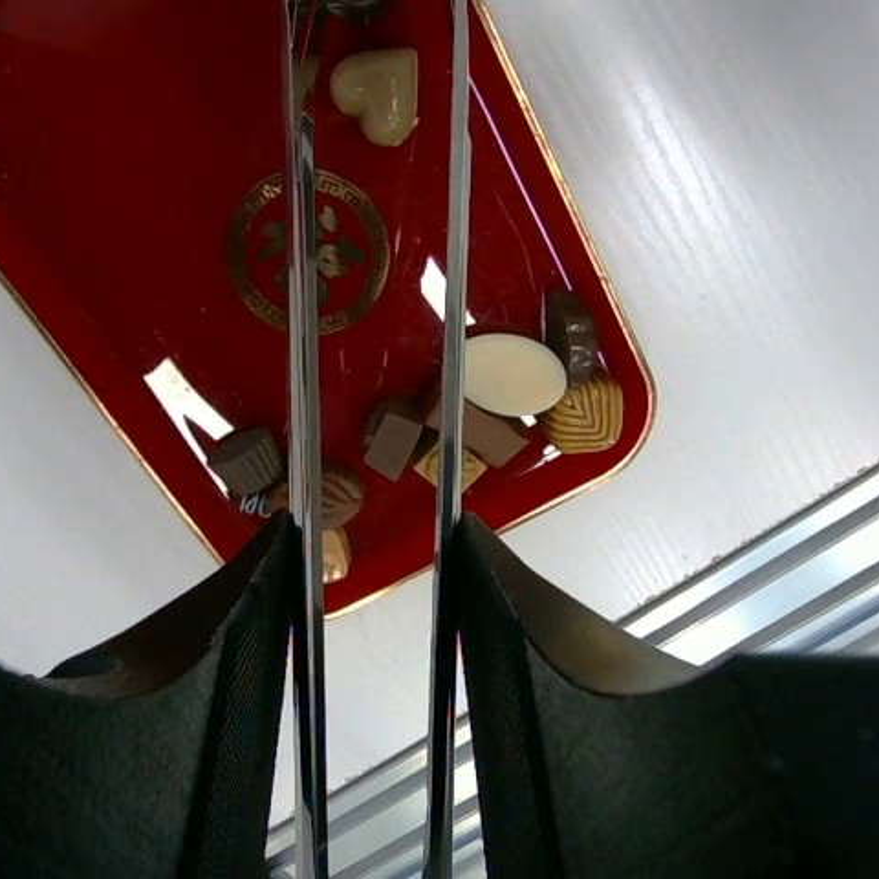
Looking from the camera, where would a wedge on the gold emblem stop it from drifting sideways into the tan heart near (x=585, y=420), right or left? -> right
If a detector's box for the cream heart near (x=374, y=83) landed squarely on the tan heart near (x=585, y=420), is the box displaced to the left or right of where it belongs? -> right
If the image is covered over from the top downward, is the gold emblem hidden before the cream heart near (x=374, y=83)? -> no
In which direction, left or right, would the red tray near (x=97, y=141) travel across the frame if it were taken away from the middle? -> left
